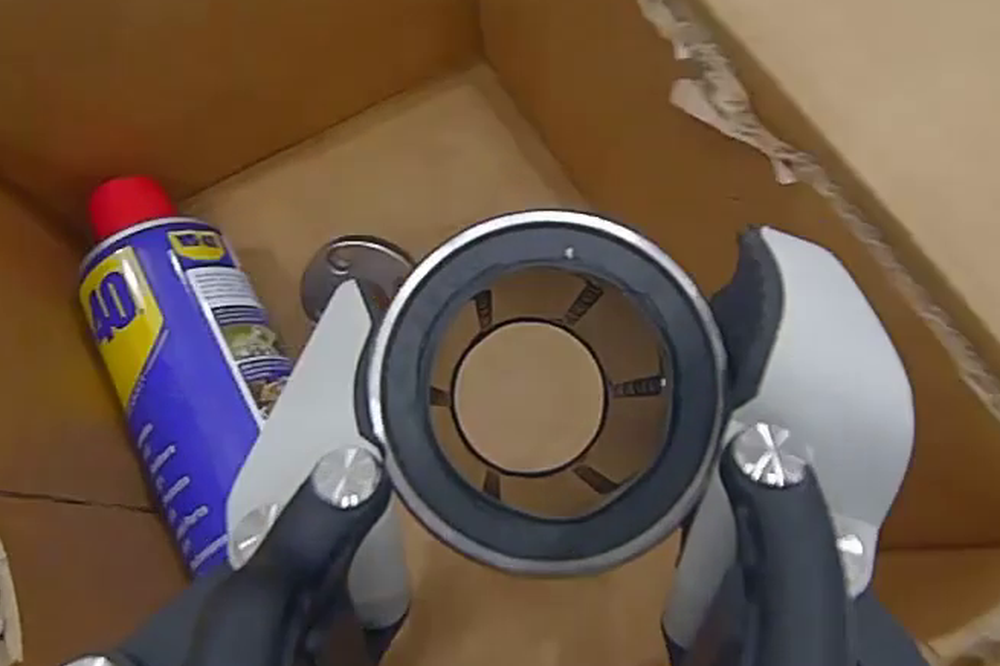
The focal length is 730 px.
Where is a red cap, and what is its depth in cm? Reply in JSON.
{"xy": [125, 200], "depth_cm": 30.9}
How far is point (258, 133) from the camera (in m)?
0.350
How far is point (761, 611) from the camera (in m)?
0.074
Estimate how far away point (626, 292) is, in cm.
10.2
